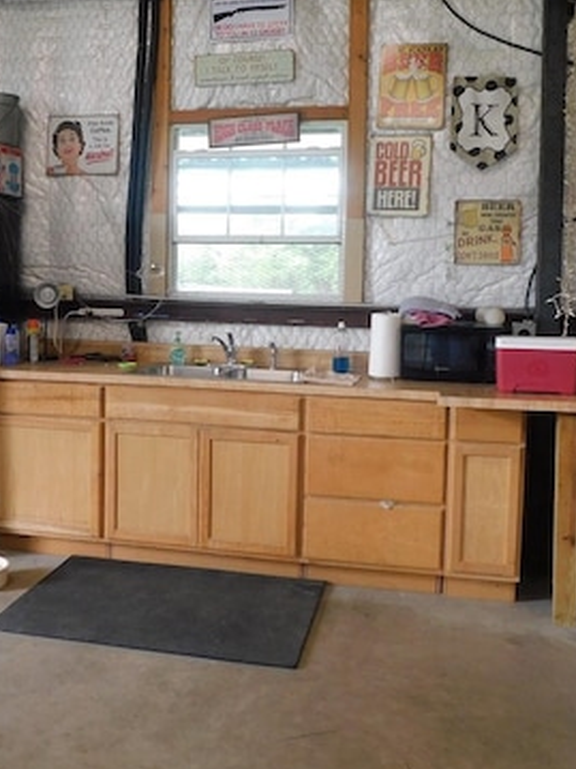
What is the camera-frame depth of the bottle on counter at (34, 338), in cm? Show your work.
Edge pixels: (33, 318), (35, 363)
Real size parallel to the image plane ~ 23.8 cm
Size in pixels = sqrt((35 - 33)**2 + (363 - 318)**2) = 45 px
Focal length ~ 840 px
Distance = focal length * real size / size in pixels = 840 * 23.8 / 45 = 444.3 cm
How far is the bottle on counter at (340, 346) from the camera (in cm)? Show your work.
Edge pixels: (341, 320), (341, 374)
Real size parallel to the image plane ~ 26.6 cm
Size in pixels = 374 - 320 = 54 px
Distance = focal length * real size / size in pixels = 840 * 26.6 / 54 = 413.8 cm
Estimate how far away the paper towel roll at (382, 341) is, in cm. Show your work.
Edge pixels: (385, 311), (383, 379)
Real size parallel to the image plane ~ 31.6 cm
Size in pixels = sqrt((385 - 383)**2 + (379 - 311)**2) = 68 px
Distance = focal length * real size / size in pixels = 840 * 31.6 / 68 = 390.4 cm
